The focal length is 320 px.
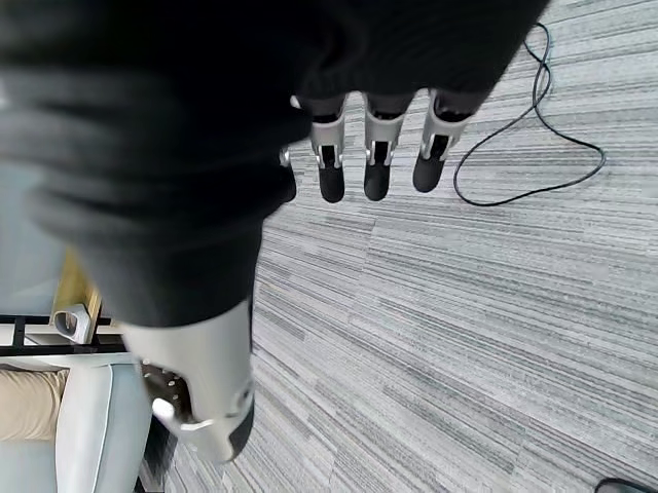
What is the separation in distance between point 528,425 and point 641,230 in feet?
1.162

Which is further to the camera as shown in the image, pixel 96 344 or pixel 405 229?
pixel 96 344

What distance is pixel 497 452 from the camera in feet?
1.866

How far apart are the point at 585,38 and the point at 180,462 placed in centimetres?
183.4

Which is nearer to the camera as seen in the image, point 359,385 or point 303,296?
point 359,385

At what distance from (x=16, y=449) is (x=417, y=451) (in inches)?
66.32

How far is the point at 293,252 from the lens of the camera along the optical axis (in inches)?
42.30

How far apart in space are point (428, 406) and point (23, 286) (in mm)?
1228

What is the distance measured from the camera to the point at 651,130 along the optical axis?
0.491 meters

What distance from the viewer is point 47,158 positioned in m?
0.047

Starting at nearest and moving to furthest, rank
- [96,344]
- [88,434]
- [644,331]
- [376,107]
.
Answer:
[376,107]
[644,331]
[96,344]
[88,434]

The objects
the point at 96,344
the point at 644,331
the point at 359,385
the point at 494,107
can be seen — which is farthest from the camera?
the point at 96,344

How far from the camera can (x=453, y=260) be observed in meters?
0.685

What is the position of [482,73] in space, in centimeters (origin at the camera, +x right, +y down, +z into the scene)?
(3.8, -4.2, 7.2)

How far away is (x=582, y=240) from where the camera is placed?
1.761 feet

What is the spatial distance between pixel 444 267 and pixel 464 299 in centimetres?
7.9

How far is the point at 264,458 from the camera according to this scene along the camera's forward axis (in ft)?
3.304

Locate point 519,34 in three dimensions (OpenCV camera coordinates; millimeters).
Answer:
(41, -46, 65)

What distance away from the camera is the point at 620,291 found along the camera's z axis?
0.493 meters

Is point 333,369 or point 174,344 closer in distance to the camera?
point 174,344

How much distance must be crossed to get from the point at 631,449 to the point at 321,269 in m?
0.716

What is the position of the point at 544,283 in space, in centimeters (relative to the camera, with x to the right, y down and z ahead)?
(40.0, 3.7, 56.5)

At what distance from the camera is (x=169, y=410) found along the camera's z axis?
66mm
